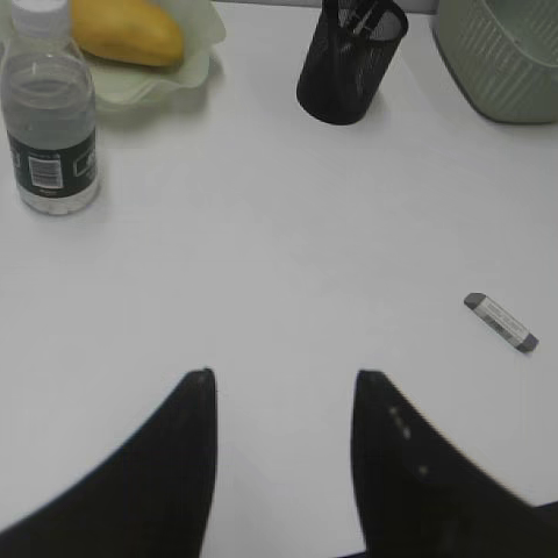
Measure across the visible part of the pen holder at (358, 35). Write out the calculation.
True size ≈ 7.2 cm
Opposite edges: (310, 46), (385, 69)
Size in the image = sqrt((385 - 310)^2 + (69 - 46)^2) = 78 px
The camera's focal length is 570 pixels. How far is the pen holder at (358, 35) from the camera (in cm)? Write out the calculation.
Depth = focal length * true size / size in the image = 570 * 7.2 / 78 = 52.6 cm
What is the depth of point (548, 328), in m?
0.493
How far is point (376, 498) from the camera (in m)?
0.097
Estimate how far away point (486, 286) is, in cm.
50.4
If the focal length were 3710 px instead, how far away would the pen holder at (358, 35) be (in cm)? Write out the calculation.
Depth = focal length * true size / size in the image = 3710 * 7.2 / 78 = 342.5 cm
